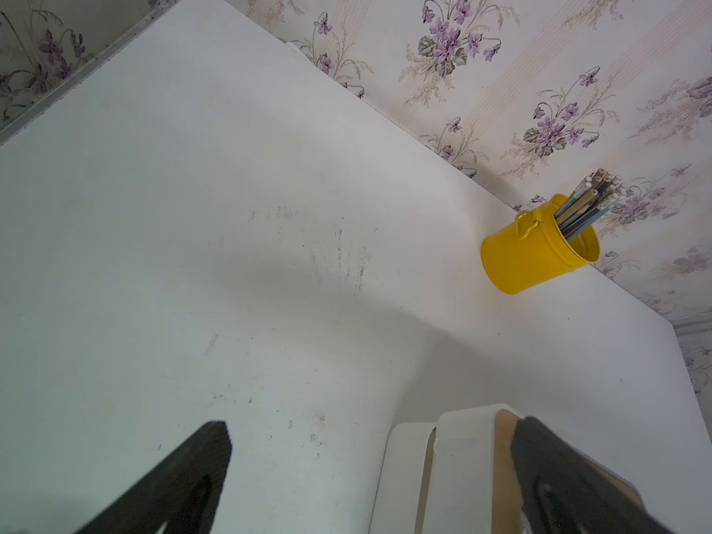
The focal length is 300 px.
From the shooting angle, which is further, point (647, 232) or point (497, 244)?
point (647, 232)

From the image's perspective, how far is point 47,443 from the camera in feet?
0.627

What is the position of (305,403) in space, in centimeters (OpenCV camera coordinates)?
(-4.2, 10.9, 26.1)

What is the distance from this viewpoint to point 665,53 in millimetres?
352

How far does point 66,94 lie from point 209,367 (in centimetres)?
25.0

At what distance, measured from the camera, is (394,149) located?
1.449ft

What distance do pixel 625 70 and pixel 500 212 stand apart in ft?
0.759

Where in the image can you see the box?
(460, 463)

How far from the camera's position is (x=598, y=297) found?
563 millimetres

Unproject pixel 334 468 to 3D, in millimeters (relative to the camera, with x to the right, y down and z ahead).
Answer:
(-16, 157, 252)

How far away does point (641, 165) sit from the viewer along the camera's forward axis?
46.4 centimetres

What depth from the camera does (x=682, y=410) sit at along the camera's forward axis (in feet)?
1.820

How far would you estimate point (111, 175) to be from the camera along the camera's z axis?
10.26 inches

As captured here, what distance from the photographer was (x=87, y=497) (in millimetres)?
190

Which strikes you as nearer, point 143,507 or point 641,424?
point 143,507

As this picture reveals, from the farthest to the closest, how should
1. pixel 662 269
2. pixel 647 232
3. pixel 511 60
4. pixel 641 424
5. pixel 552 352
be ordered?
pixel 662 269, pixel 647 232, pixel 641 424, pixel 552 352, pixel 511 60

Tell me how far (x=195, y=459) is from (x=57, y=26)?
0.407m

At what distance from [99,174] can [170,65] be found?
0.144 m
